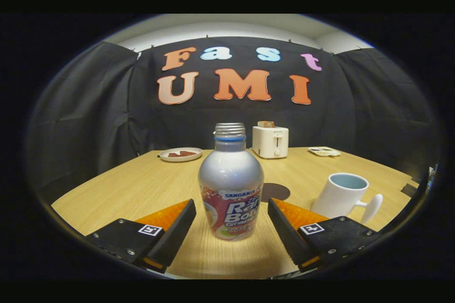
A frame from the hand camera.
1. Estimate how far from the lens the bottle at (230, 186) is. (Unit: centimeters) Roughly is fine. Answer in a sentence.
The camera sees the bottle at (230, 186) at a depth of 12 centimeters.
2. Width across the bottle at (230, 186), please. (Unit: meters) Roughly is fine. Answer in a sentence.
Edge to edge, the bottle at (230, 186) spans 0.06 meters.
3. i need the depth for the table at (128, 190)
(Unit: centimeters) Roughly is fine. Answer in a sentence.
The depth of the table at (128, 190) is 29 centimeters.
